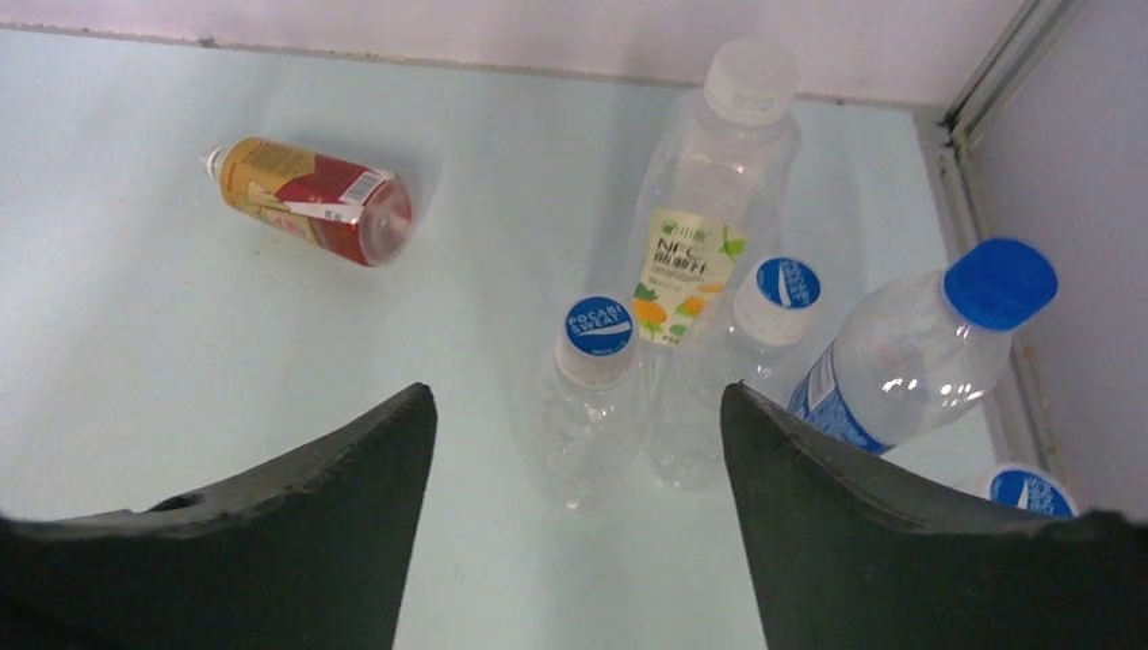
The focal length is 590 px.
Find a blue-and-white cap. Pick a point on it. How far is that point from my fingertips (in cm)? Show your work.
Where the fingertips would meet: pixel (576, 396), depth ≈ 14.9 cm
Blue-and-white cap: pixel (596, 345), depth ≈ 20.8 cm
Ahead = object depth − fingertip depth = 20.8 − 14.9 = 5.9 cm
Right of the fingertips ≈ 0.7 cm
Down from the fingertips ≈ -1.1 cm
Total distance = √(ahead² + right² + down²) = √(5.9² + 0.7² + (-1.1)²) = 6.0 cm
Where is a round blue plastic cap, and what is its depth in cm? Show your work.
Pixel: (1002, 278)
Edge pixels: (973, 248), (1028, 318)
Size in pixels = √((1028 − 973)² + (318 − 248)²) = 89 px
True size ≈ 3.0 cm
Distance = focal length × true size ÷ size in pixels = 590 × 3.0 ÷ 89 = 19.9 cm
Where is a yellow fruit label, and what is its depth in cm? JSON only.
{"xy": [695, 249], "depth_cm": 31.5}
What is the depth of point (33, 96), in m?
0.565
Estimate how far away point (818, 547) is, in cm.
8.7
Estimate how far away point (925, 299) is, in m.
0.227
